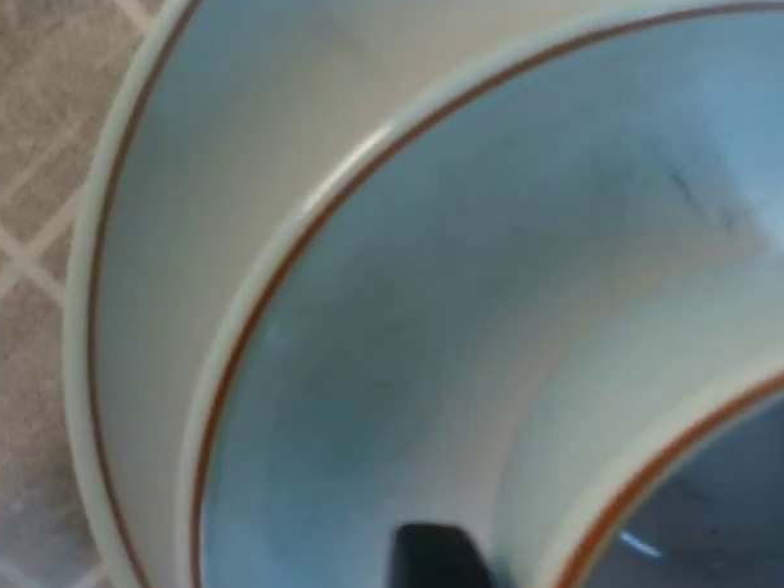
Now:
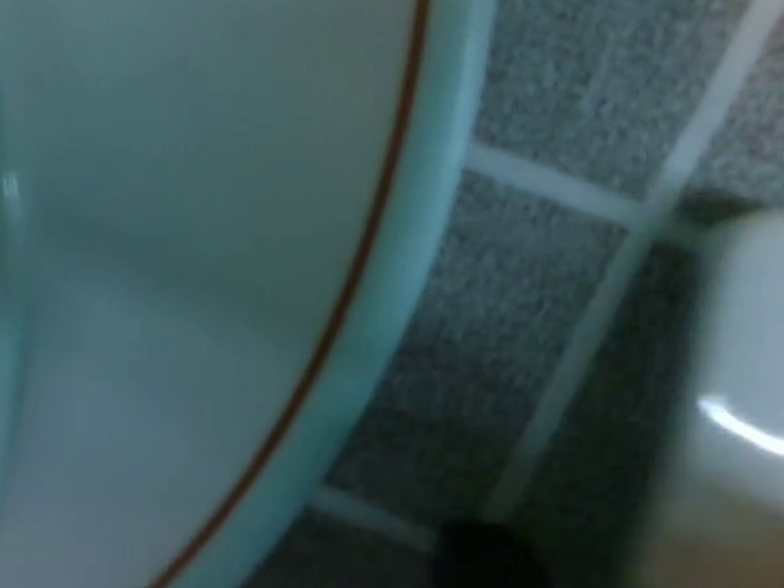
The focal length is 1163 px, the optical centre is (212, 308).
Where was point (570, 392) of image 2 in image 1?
out of view
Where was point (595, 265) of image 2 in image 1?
out of view
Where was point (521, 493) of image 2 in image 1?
out of view
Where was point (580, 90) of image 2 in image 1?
out of view
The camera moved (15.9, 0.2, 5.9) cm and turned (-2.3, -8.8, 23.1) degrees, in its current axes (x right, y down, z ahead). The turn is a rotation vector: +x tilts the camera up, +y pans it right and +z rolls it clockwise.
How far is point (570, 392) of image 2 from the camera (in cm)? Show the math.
Match in image 1: out of view, so can't triangulate
Depth: about 11.4 cm
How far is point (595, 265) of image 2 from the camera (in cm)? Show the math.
Match in image 1: out of view, so can't triangulate
Depth: about 11.1 cm
